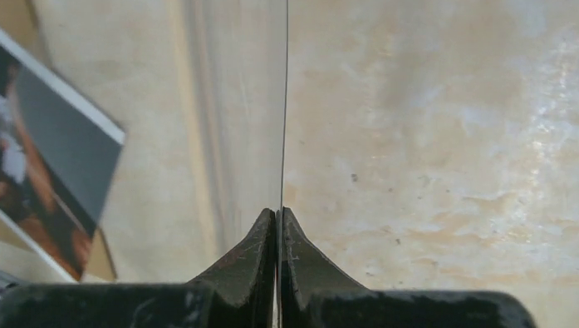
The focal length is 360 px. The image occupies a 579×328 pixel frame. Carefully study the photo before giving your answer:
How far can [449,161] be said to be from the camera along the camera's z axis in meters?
0.220

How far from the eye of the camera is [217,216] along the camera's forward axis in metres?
0.326

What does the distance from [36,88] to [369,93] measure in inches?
13.22

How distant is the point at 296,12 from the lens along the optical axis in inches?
8.78

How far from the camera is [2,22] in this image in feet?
1.115

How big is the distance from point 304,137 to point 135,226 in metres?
0.234

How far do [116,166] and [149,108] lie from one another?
8.6cm

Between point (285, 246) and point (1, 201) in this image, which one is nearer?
point (285, 246)

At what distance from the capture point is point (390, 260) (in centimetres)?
26.6

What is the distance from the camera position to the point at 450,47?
0.643 feet

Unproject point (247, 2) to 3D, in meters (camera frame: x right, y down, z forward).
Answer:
(-0.027, -0.105, 0.234)

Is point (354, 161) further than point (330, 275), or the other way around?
point (354, 161)

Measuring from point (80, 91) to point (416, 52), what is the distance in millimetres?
300

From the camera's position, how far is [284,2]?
0.733 feet

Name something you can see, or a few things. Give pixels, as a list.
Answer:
- clear pane (245, 86)

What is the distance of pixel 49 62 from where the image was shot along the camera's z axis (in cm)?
33.8

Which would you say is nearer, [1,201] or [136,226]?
[136,226]

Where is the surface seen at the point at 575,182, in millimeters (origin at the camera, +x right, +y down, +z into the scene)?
(157, 10, 196)
